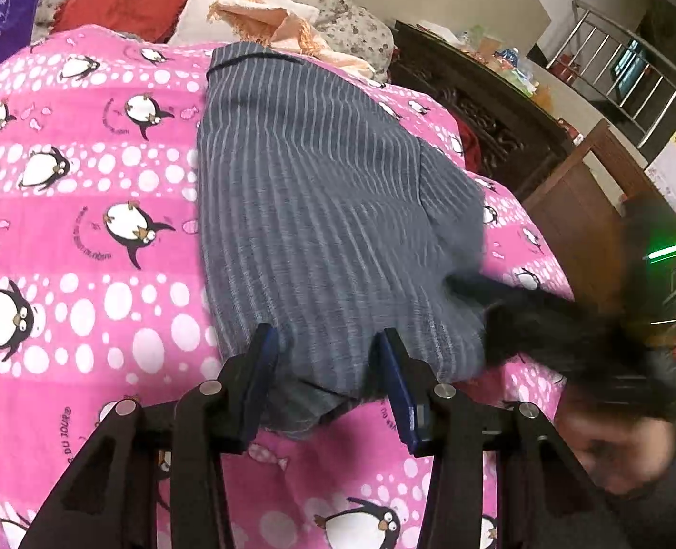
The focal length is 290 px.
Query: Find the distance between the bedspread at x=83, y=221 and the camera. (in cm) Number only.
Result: 14.2
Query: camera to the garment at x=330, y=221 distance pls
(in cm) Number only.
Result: 16.3
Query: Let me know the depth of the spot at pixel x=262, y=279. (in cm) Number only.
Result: 14.0
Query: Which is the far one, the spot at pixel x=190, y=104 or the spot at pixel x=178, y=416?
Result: spot at pixel x=190, y=104
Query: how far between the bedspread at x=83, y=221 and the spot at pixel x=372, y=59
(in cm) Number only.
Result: 109.6
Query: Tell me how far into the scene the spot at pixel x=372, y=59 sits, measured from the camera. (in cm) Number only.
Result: 86.8
